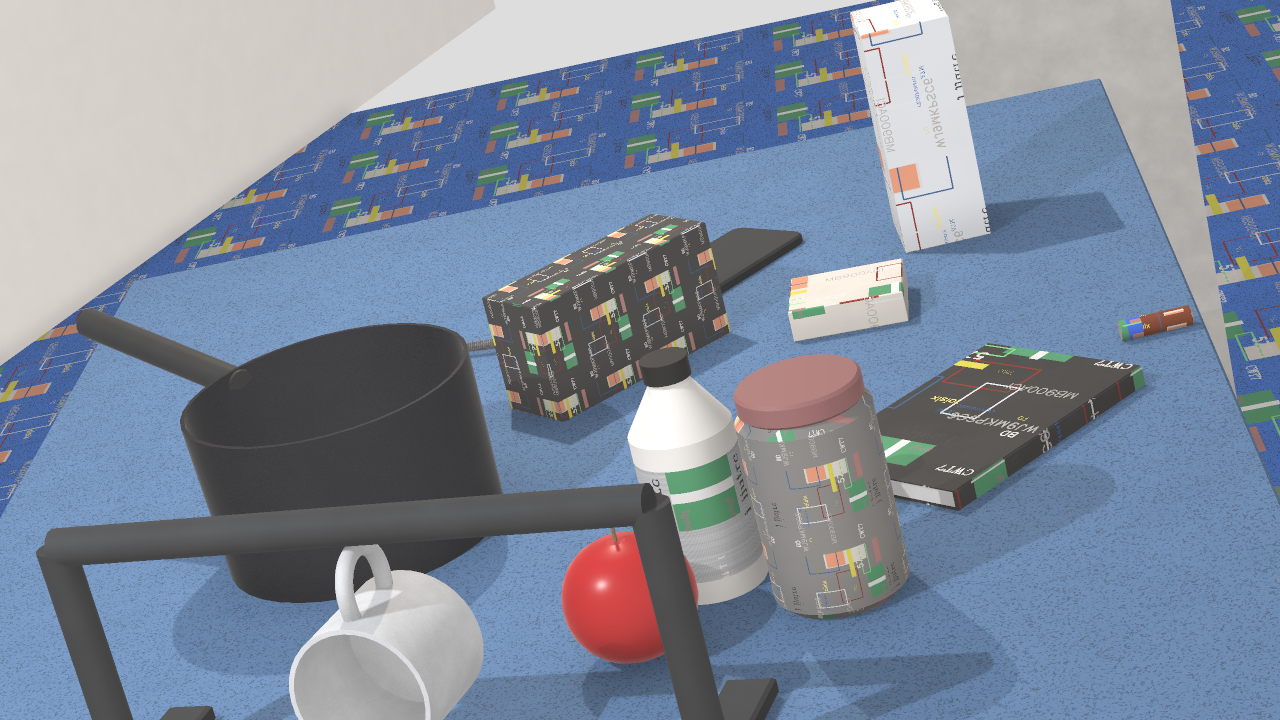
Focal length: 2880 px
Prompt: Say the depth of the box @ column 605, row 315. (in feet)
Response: ~6.9 ft

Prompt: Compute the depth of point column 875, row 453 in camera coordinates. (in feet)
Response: ~5.5 ft

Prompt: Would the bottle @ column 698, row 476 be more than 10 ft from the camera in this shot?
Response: nope

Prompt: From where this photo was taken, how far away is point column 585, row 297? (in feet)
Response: ~6.8 ft

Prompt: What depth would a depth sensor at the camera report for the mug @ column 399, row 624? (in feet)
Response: ~5.2 ft

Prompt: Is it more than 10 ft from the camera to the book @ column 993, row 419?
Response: nope

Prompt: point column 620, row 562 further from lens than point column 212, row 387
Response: nope

